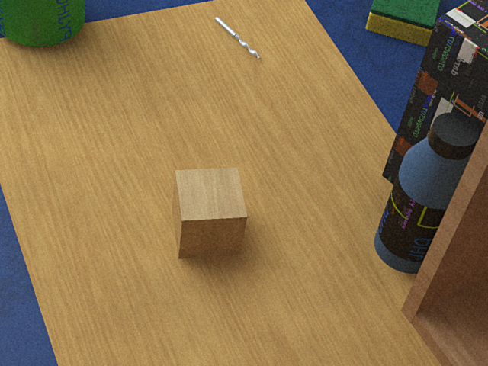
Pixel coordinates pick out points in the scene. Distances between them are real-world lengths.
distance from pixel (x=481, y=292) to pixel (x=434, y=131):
13.7 centimeters
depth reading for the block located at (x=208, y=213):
61.9 centimeters
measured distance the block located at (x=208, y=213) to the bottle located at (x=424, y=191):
14.6 centimeters
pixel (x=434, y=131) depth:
57.7 centimeters
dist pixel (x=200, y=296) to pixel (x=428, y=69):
22.4 centimeters
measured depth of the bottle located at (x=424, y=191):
59.5 centimeters
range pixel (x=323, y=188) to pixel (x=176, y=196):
12.8 centimeters
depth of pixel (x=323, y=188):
70.5 centimeters
